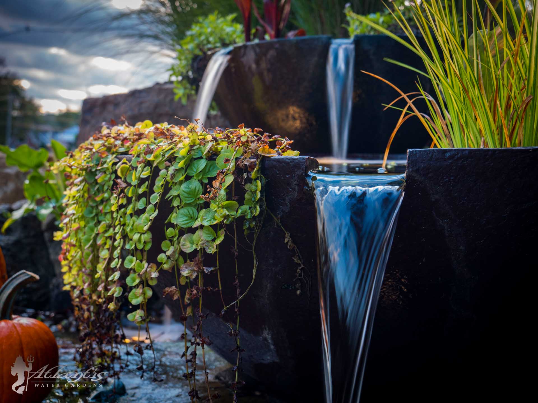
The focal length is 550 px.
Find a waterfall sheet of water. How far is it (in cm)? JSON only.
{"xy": [340, 93], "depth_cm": 148.4}
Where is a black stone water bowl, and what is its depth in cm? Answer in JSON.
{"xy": [302, 93], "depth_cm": 152.0}
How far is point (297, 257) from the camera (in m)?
0.943
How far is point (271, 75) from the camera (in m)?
1.523
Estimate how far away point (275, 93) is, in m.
1.544
